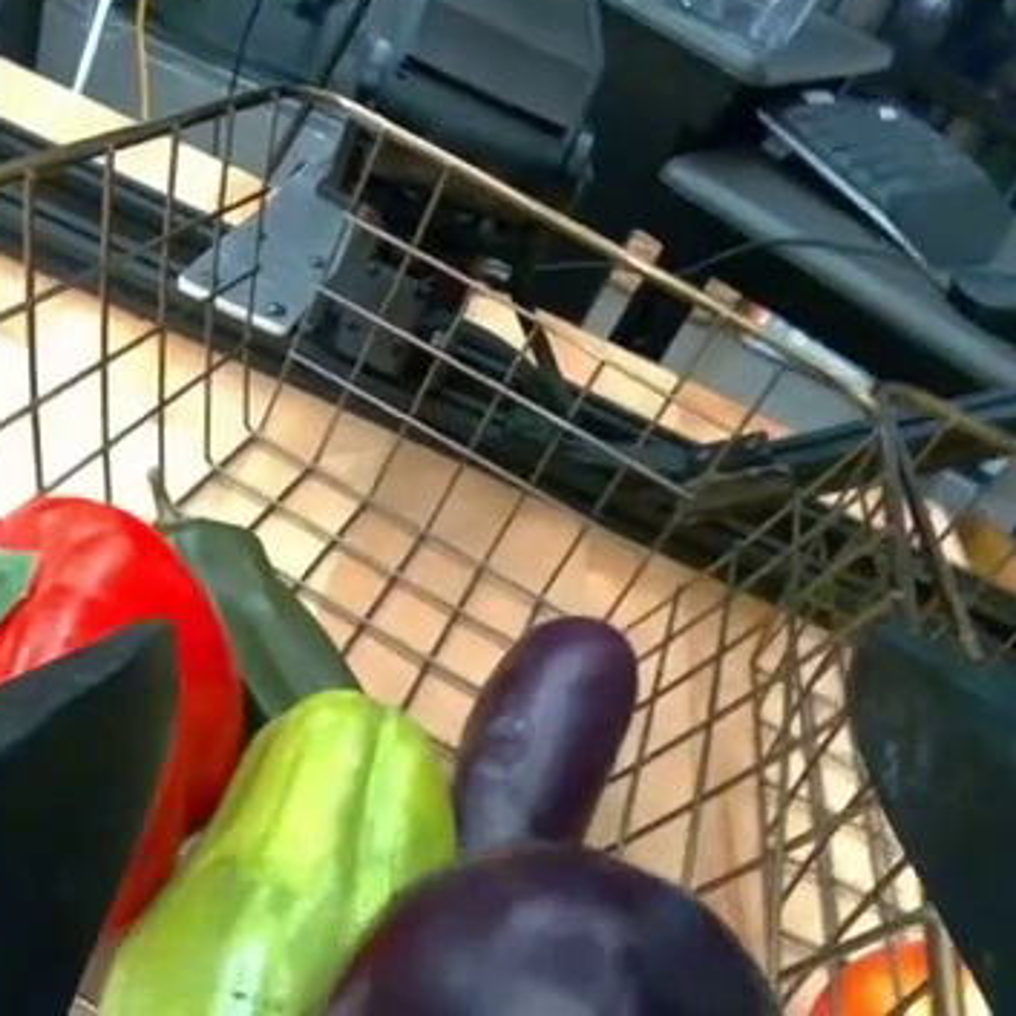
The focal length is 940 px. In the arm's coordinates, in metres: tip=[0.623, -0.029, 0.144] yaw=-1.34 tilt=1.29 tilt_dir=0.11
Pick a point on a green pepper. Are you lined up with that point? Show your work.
Green pepper: at (320, 830)
Where the gripper would land if lowered straight down: (319, 960)
Gap right in the image ≈ -0.003 m
Gap up in the image ≈ 0.024 m
Image right, in the arm's axes = (cos(yaw), sin(yaw)) = (cos(-1.34), sin(-1.34)) = (0.229, -0.973)
Image up, in the arm's axes = (-sin(yaw), cos(yaw)) = (0.973, 0.229)
Move = gap right · image right + gap up · image up = -0.003 · (0.229, -0.973) + 0.024 · (0.973, 0.229) = (0.023, 0.008) m
Target = tip + move = (0.623, -0.029) + (0.023, 0.008) = (0.646, -0.021) m
Distance to move = √(0.023² + 0.008²) = 0.024 m
Lined up (within 0.02 m)? 0.024 ≥ 0.02, so no
